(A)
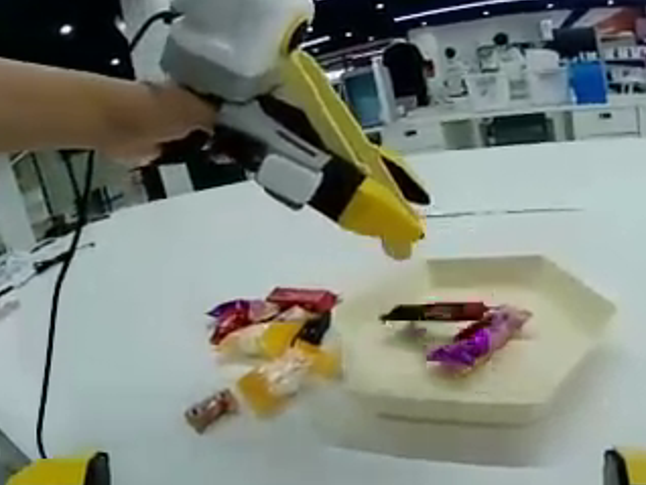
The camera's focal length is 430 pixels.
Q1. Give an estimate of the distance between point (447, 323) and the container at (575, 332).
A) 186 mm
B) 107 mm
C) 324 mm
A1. B

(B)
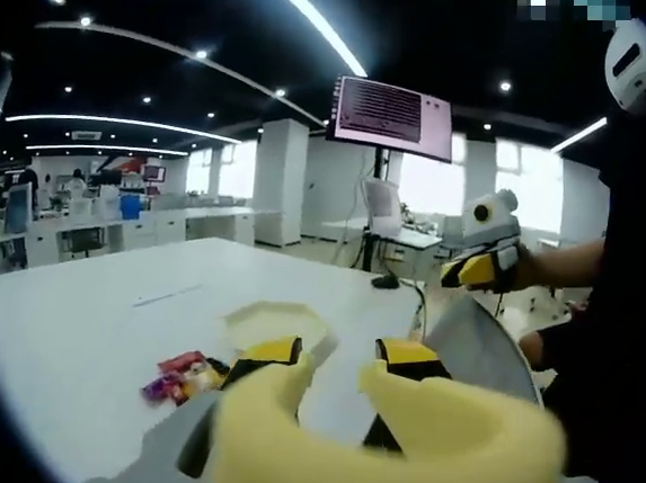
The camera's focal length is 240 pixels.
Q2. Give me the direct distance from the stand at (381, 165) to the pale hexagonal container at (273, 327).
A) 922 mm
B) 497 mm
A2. A

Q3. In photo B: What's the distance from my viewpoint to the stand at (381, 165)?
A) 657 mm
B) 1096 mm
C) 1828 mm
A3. B

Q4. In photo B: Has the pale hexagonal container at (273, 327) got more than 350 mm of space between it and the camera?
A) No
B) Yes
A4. B

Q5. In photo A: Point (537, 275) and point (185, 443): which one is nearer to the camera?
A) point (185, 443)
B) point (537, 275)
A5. A

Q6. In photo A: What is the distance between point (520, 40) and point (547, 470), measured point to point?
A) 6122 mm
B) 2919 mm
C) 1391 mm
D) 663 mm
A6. A

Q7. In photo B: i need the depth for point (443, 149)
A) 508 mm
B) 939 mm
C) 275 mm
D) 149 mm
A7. B

